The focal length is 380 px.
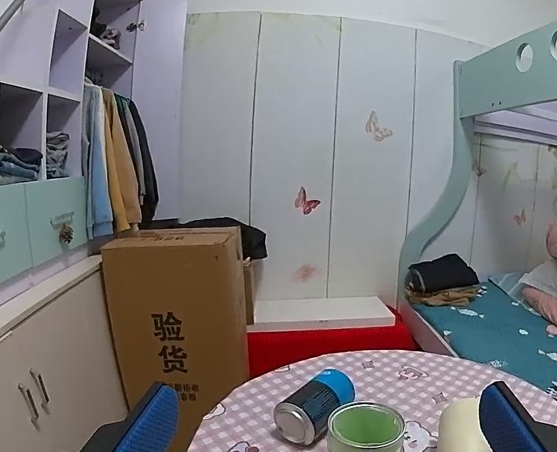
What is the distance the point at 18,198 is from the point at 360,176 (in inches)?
57.50

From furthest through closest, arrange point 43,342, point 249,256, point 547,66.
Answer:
point 249,256, point 547,66, point 43,342

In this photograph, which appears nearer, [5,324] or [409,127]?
[5,324]

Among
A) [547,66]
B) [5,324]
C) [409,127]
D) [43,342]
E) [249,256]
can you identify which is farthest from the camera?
[409,127]

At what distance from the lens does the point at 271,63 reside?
173.1 centimetres

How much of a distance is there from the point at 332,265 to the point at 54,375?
1.377 m

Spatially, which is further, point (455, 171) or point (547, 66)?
point (455, 171)

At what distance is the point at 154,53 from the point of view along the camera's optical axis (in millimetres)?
1626

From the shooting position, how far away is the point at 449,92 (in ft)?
5.755

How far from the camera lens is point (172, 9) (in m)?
1.600

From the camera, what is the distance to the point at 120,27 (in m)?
1.587

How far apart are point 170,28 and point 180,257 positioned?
3.868 feet

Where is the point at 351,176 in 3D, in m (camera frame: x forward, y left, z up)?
(1.814, -0.348, 0.244)

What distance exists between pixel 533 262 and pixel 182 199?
1961mm

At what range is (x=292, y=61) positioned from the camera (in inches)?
68.14

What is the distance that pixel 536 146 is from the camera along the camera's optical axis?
5.798 ft

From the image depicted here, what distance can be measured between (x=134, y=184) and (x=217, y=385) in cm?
79.6

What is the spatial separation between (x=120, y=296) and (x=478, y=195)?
1.741m

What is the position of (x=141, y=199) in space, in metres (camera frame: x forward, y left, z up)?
(1.563, 0.585, 0.122)

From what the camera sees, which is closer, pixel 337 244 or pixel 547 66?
pixel 547 66

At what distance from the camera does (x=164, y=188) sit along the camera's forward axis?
1.727m

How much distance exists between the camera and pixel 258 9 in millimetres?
1696

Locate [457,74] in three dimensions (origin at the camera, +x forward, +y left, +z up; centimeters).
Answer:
(171.4, -88.2, 81.2)
